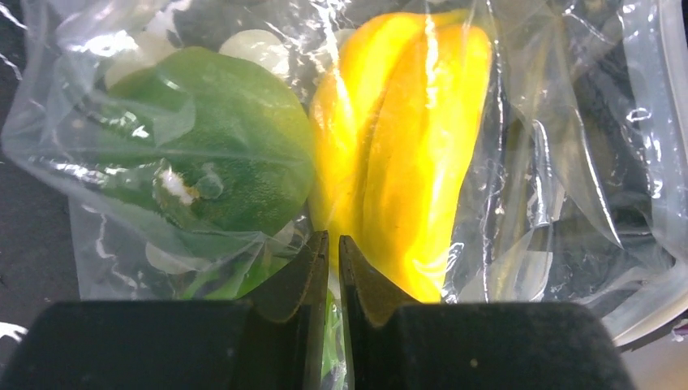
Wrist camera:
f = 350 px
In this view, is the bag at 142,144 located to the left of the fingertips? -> Yes
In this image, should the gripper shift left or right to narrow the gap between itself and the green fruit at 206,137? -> left
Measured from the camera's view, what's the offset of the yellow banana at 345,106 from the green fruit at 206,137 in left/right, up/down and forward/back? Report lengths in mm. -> 50 to the right, then 13 up, then 5 forward
